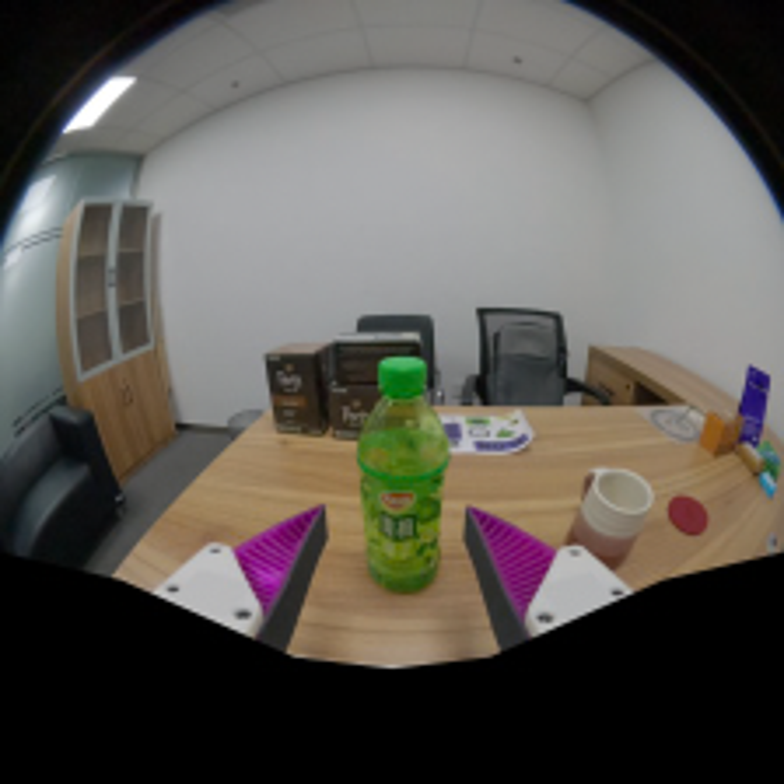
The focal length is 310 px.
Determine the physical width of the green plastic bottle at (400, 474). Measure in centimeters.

Around 5.3 centimeters.

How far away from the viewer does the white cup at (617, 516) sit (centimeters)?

Around 18.8 centimeters.

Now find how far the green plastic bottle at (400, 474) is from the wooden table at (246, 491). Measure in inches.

Around 12.8 inches.

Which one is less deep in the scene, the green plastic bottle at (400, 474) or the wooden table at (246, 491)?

The green plastic bottle.

